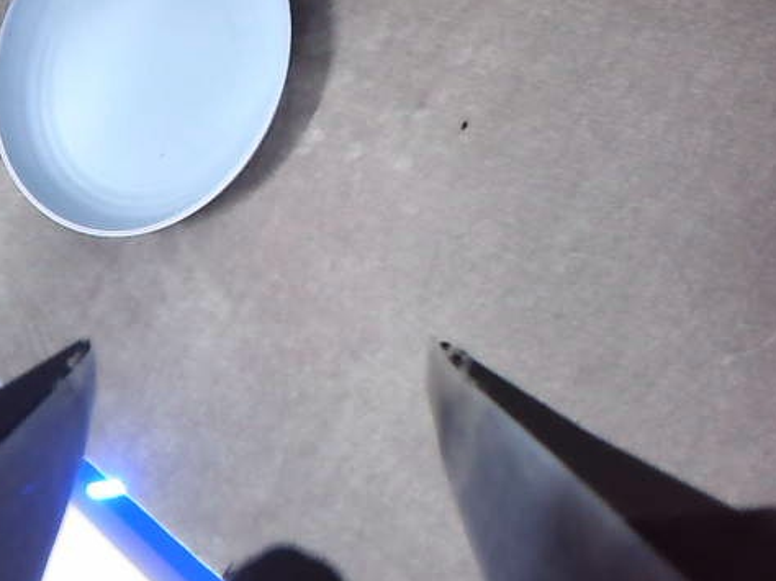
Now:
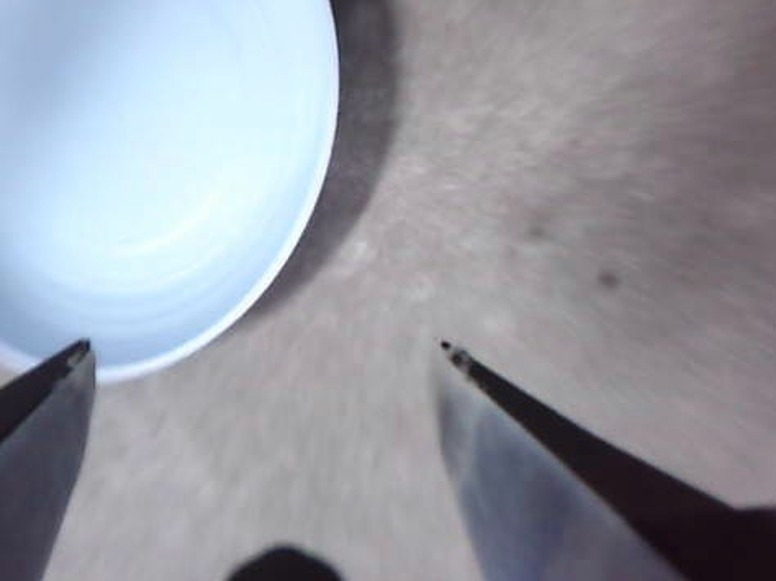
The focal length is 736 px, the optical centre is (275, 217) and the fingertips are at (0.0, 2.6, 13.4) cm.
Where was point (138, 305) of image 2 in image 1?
[170, 193]
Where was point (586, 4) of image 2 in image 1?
out of view
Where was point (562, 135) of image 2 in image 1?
[432, 42]
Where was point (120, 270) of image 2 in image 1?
[156, 176]
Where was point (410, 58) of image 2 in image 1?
[338, 10]
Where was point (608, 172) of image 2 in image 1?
[460, 60]
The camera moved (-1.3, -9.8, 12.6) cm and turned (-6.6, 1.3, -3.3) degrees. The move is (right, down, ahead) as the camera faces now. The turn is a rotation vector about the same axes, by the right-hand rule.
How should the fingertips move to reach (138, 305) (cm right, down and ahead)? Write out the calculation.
Match in image 1: (170, 193)
Lens distortion: small
Corrected for the turn = (170, 193) rotated by (6.6, -1.3, 3.3) degrees = (156, 101)
Parallax in y = 101 - 305 = -204 px
Pixels from centre = 101 - 217 = -116 px
Depth = (focal length · move down - pixels from centre · move ahead) / parallax = (736 · (-9.8) - (-116) · 12.6) / (-204) = (-7212.8 - (-1461.6)) / (-204) = -5751.2 / (-204) = 28.2 cm
Right of the camera = (x - centre x) · depth / focal length = (138 - 275) · 28.2 / 736 = -5.2 cm
Down from the camera = (y - centre y) · depth / focal length = (305 - 217) · 28.2 / 736 = 3.4 cm
Offset = (right, down, depth) - fingertips = (-5.2, 3.4, 28.2) - (0.0, 2.6, 13.4) = (-5.2, 0.8, 14.8) cm
If I closed now, would that point be between the fingertips? no
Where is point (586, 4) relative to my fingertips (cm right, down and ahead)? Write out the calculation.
Match in image 1: out of view, so can't triangulate
Depth by eye ≈ 22.6 cm
Right of the camera = (x - centre x) · depth / focal length = (586 - 275) · 22.6 / 736 = 9.5 cm
Down from the camera = (y - centre y) · depth / focal length = (4 - 217) · 22.6 / 736 = -6.5 cm
Offset = (right, down, depth) - fingertips = (9.5, -6.5, 22.6) - (0.0, 2.6, 13.4) = (9.5, -9.1, 9.2) cm
If I closed now, would that point be between the fingertips? no
